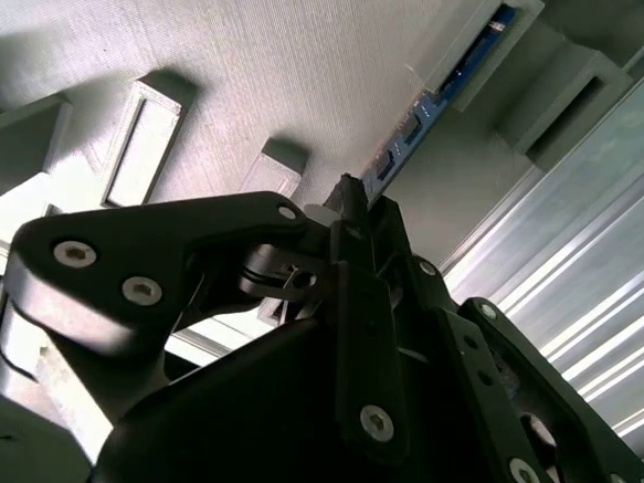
Compute the depth of the blue-green stick seen at 426,111 in camera coordinates. [centimeters]
13.7 cm
What's the distance from my viewpoint to the spot at pixel 267,263 in centimeters?
11.1 cm
Let me know the depth of the spot at pixel 116,169. [centimeters]
16.4 cm
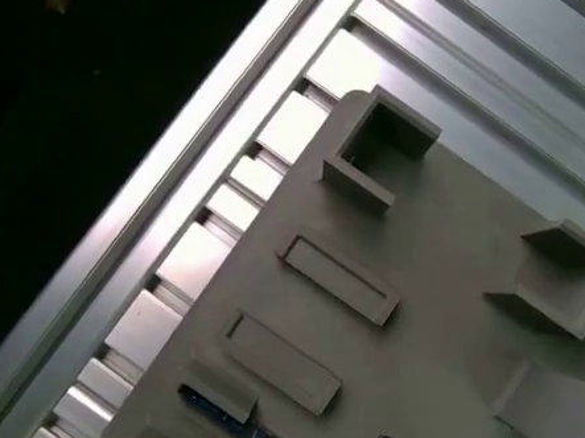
Compute the depth of the spot at pixel 66,27 in camera coordinates. [centimeters]
109.6 cm
What's the distance from my viewpoint to the fixture seen at 440,263 in centimeters?
23.9 cm
Let me know the depth of the spot at pixel 464,131. [centimeters]
25.2 cm
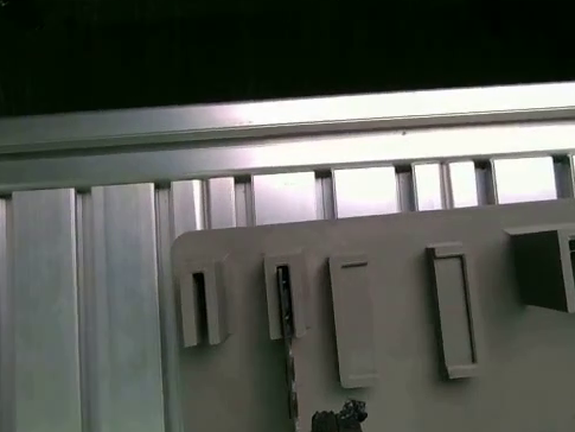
Compute the depth of the grey holder plate seen at 505,389 in camera coordinates. [centimeters]
21.7 cm
What's the distance from my viewpoint to the spot at pixel 567,294 in centimeters?
18.3 cm
Let me know the depth of the spot at pixel 356,26. [centimeters]
96.9 cm
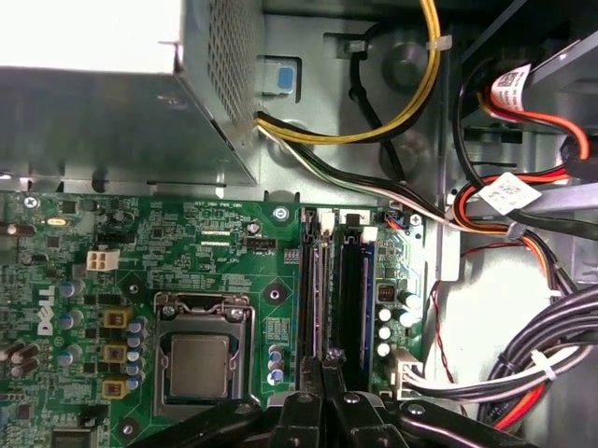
Compute the depth of the spot at pixel 280,161 in camera coordinates. [centimeters]
20.9 cm
What's the distance from my viewpoint to the grey power-supply box seen at 102,112 in centimeters?
7.9 cm
Let me know the depth of the green motherboard seen at 216,243. [centimeters]
19.8 cm
